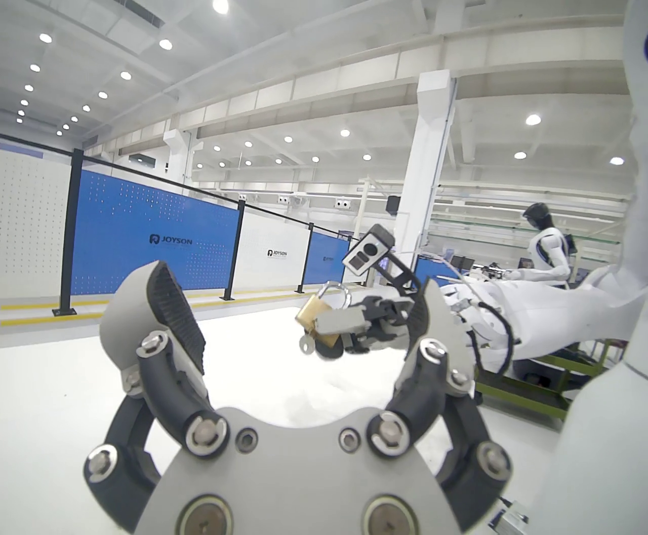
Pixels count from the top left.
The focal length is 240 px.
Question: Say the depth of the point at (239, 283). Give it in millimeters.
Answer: It's 2932mm away.

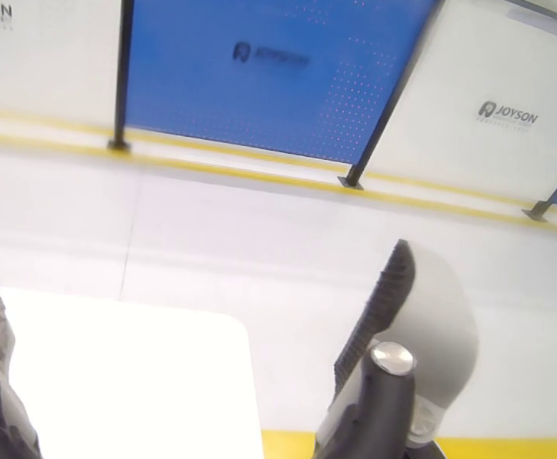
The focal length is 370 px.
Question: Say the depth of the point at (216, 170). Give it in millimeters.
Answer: It's 2019mm away.

